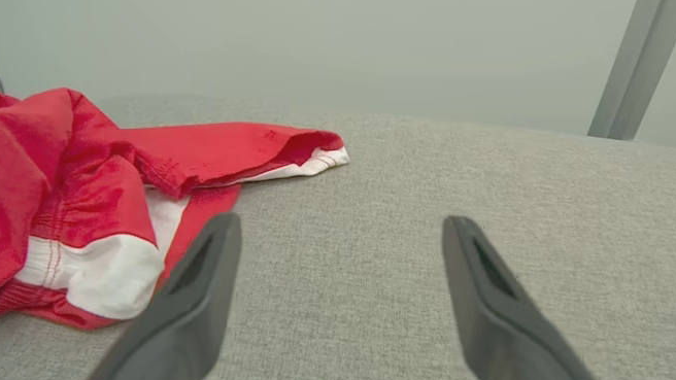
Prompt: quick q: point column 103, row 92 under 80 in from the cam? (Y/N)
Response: Y

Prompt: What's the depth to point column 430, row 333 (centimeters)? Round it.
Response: approximately 23 cm

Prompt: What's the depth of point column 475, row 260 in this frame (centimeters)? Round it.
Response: approximately 9 cm

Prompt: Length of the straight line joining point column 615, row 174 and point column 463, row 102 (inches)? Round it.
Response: approximately 16 in

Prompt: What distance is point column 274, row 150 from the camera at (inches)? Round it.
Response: approximately 13 in

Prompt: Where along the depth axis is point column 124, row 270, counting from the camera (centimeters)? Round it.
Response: approximately 22 cm

